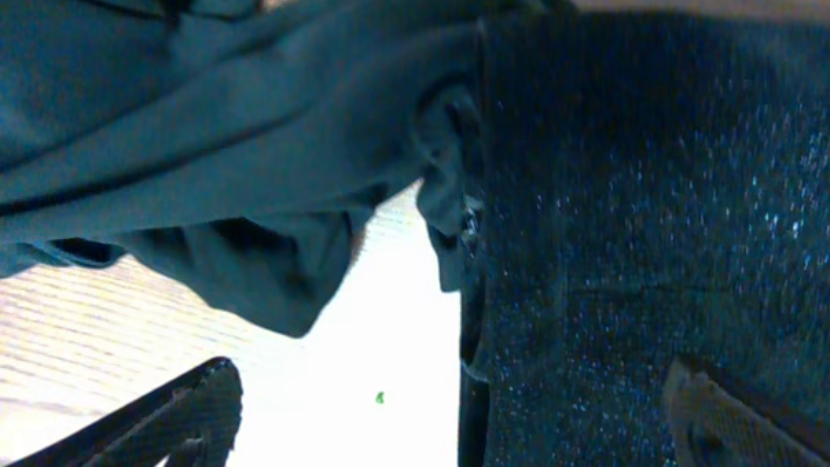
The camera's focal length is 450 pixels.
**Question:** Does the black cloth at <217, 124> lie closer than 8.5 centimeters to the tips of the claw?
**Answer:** No.

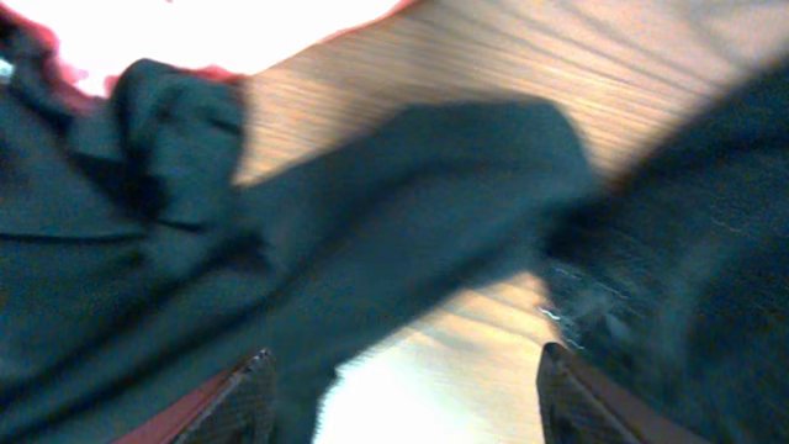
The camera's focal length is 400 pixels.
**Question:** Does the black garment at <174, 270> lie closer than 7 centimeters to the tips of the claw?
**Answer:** No.

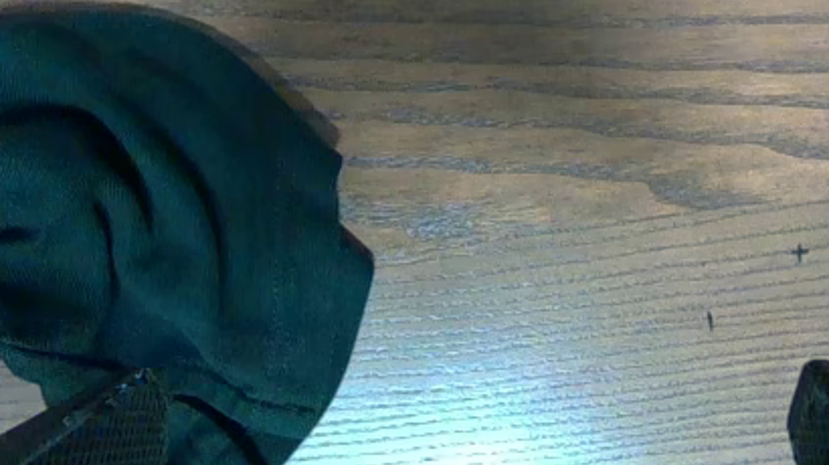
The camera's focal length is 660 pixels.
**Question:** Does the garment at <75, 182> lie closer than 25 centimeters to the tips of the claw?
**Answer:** Yes.

